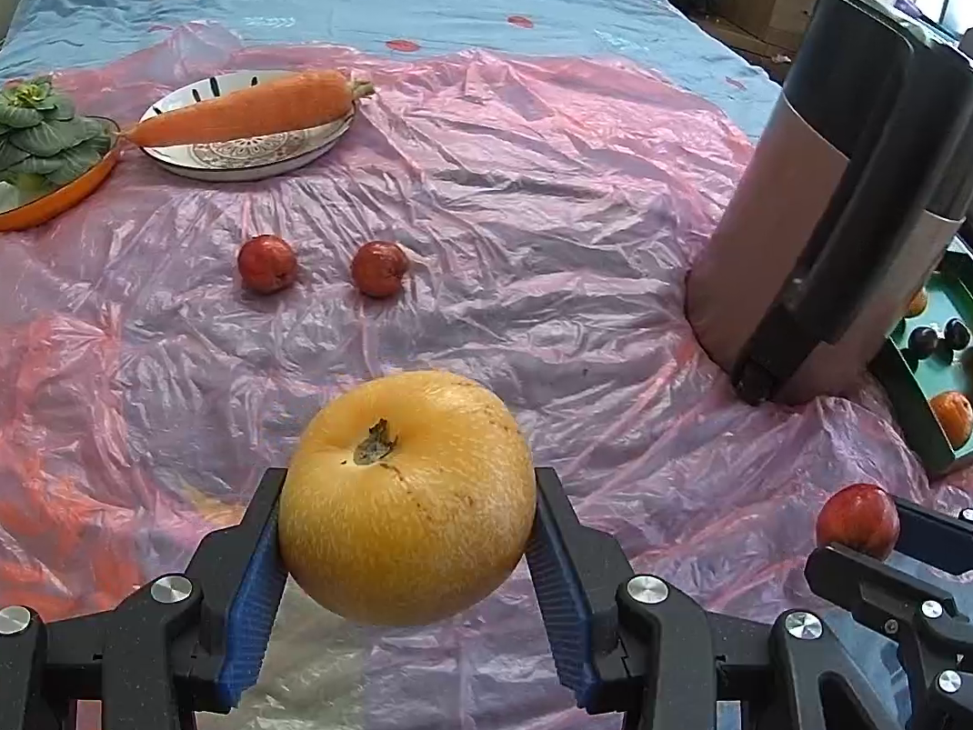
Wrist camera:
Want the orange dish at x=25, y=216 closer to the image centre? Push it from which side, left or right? left
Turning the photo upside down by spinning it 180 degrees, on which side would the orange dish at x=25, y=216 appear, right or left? right
